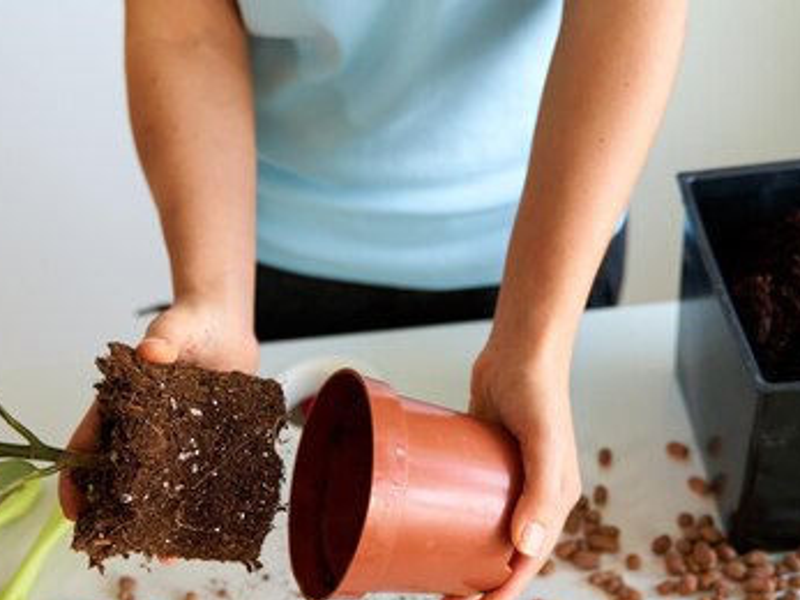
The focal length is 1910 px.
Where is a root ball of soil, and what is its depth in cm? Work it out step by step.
Pixel: (180, 462)
Edges: (141, 552), (222, 372)
Apparent size = sqrt((222 - 141)**2 + (552 - 372)**2) = 197 px
Physical size ~ 10.3 cm
Distance = focal length * physical size / apparent size = 1910 * 10.3 / 197 = 99.9 cm
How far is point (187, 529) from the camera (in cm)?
100.5
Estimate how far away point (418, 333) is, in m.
1.346
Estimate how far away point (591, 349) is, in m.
1.331
